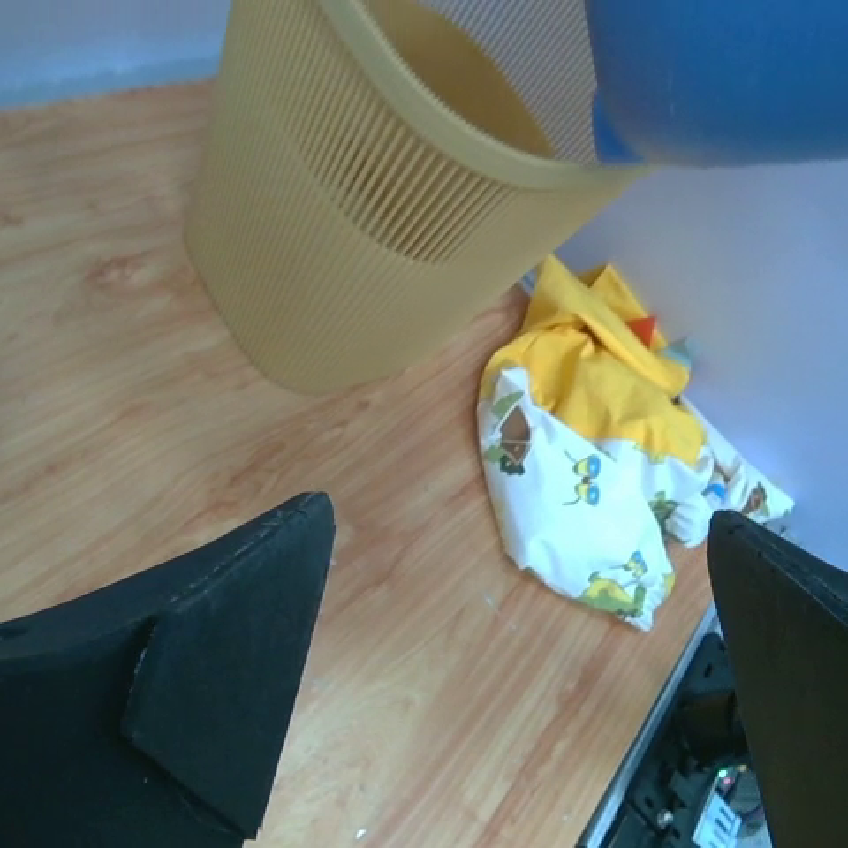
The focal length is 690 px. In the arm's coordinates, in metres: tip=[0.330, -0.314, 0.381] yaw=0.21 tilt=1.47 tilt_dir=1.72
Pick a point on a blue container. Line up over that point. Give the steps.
Blue container: at (707, 80)
Going straight down, the gripper lands at: (195, 738)
Error right in the picture ≈ 0.064 m
Error up in the picture ≈ 0.192 m
Picture right, in the arm's axes = (cos(yaw), sin(yaw)) = (cos(0.21), sin(0.21)) = (0.978, 0.208)
Picture up, in the arm's axes = (-sin(yaw), cos(yaw)) = (-0.208, 0.978)
Move = error right × picture right + error up × picture up = 0.064 × (0.978, 0.208) + 0.192 × (-0.208, 0.978) = (0.023, 0.201) m
Target = tip + move = (0.330, -0.314) + (0.023, 0.201) = (0.353, -0.113) m
Length of the move = √(0.023² + 0.201²) = 0.202 m
Lined up to begin with (within 0.02 m)? 0.202 ≥ 0.02, so no
